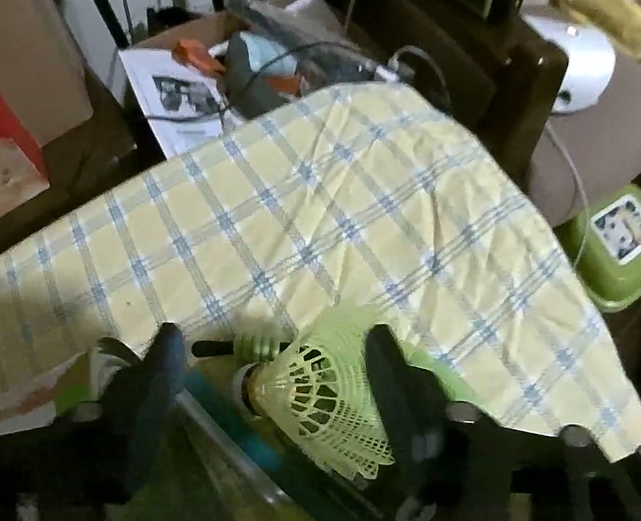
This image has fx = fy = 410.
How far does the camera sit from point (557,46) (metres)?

About 0.336 m

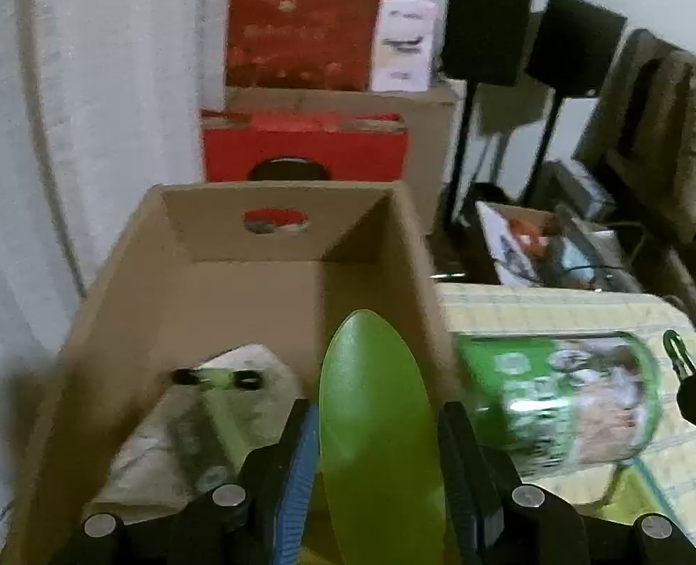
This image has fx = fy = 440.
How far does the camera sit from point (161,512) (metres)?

About 0.204 m

